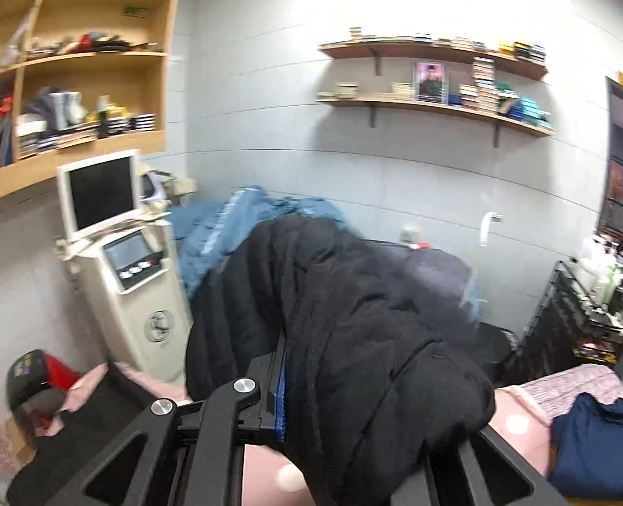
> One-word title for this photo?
Clutter
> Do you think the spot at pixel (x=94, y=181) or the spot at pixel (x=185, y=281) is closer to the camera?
The spot at pixel (x=94, y=181).
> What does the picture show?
A black gripper is at a bundle of dark padded fabric in a cluttered room with wall shelves, a white machine with a monitor, and pink bedding.
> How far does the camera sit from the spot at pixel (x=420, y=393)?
About 6.1 centimeters.
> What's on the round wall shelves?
The wall shelves aren't round; they're long and narrow, and hold stacks of small items and a framed picture.
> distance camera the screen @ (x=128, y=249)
About 86.2 centimeters.
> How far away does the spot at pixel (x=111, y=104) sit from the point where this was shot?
About 87.4 centimeters.
